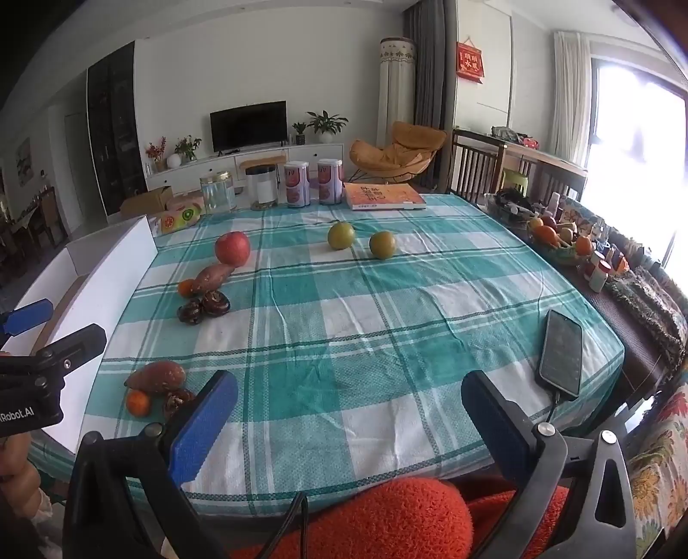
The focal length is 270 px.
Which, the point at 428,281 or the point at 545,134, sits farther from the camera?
the point at 545,134

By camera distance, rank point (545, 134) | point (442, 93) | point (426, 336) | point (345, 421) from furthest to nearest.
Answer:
1. point (545, 134)
2. point (442, 93)
3. point (426, 336)
4. point (345, 421)

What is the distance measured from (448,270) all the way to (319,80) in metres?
2.956

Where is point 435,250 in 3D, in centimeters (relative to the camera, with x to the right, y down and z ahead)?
(17.2, -8.9, 49.9)

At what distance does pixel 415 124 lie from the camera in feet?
7.631

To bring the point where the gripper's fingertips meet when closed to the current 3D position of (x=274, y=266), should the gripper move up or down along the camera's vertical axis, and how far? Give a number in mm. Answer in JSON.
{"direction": "up", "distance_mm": 88}

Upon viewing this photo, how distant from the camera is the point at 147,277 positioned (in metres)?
0.426

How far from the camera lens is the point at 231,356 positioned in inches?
11.62

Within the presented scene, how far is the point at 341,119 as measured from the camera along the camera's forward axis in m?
2.513

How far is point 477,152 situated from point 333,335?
2227 mm

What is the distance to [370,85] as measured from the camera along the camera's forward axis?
2306mm

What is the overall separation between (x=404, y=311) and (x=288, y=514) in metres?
0.289

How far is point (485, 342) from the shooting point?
0.314 m

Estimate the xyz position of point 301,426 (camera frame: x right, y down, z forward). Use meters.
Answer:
(-0.045, 0.126, 0.232)

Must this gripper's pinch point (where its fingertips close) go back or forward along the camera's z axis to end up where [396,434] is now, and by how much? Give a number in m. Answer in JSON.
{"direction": "forward", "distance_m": 0.098}

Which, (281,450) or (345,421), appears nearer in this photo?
(281,450)

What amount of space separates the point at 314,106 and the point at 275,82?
54.6 cm

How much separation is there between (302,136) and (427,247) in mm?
2703

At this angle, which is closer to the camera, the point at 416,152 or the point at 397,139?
the point at 416,152

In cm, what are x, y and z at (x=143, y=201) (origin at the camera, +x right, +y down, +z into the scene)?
(-221.5, -103.1, 209.5)

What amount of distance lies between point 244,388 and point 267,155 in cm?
284.1

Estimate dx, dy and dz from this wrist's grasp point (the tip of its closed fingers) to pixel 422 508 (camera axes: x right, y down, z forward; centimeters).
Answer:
(5.3, 12.1, 1.4)

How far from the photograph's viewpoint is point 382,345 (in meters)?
0.317

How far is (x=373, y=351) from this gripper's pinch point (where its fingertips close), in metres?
0.185

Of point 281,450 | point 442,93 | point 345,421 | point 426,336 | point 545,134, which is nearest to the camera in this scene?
point 281,450

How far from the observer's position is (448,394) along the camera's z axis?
0.261 m

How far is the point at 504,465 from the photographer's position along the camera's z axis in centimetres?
6.4
